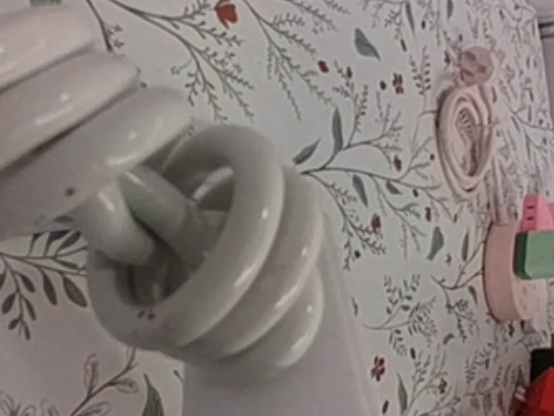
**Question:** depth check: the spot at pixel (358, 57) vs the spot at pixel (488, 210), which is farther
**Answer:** The spot at pixel (488, 210).

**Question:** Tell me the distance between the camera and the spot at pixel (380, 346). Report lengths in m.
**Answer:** ~0.352 metres.

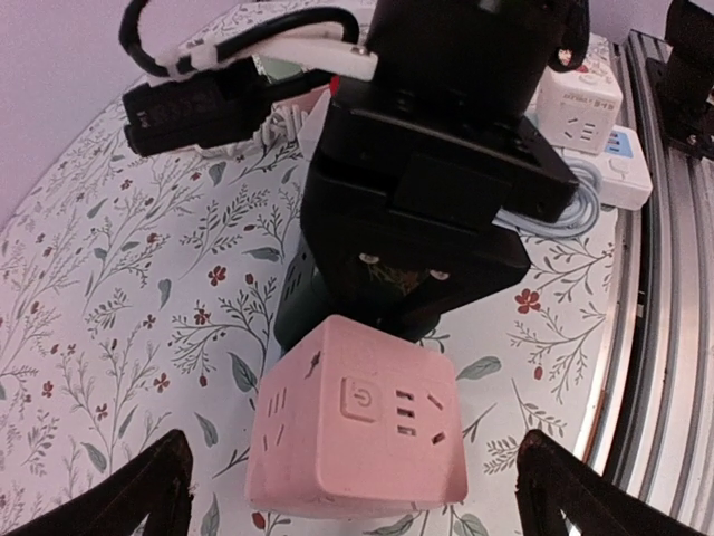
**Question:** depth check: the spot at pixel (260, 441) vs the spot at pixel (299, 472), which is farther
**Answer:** The spot at pixel (260, 441).

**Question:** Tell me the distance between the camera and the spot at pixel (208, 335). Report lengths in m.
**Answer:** ~0.257 metres.

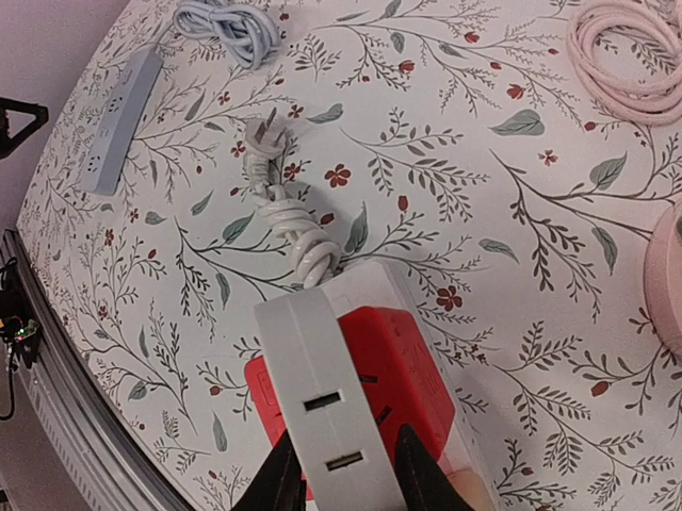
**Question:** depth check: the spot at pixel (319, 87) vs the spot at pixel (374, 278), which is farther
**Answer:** The spot at pixel (319, 87).

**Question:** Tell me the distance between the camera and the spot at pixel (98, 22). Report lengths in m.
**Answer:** ~0.460 metres.

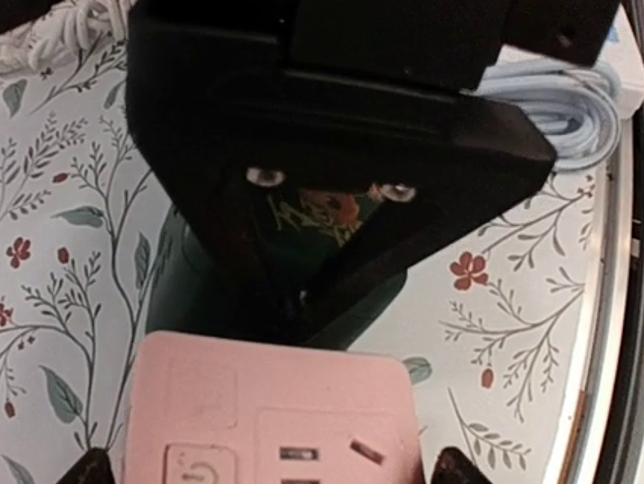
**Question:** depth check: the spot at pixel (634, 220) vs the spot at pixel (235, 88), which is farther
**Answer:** The spot at pixel (634, 220).

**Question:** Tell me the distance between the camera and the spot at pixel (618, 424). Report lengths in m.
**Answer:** ~0.204 metres.

